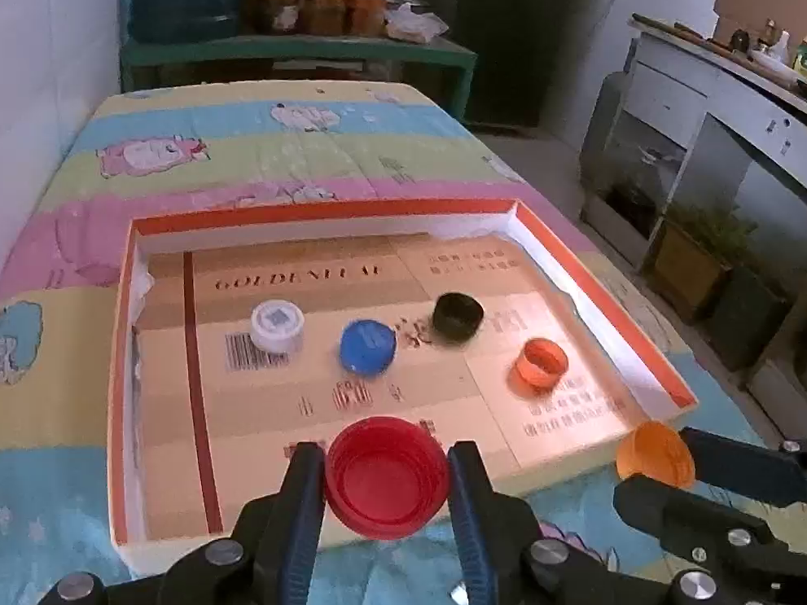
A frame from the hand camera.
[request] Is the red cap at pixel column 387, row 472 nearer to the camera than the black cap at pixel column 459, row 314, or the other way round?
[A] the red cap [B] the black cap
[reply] [A]
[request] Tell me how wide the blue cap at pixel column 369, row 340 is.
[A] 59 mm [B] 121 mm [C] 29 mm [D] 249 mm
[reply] [C]
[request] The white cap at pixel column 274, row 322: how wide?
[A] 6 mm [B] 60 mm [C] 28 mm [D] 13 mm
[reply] [C]
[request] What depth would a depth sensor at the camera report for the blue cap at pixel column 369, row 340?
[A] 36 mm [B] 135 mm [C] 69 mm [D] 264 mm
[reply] [D]
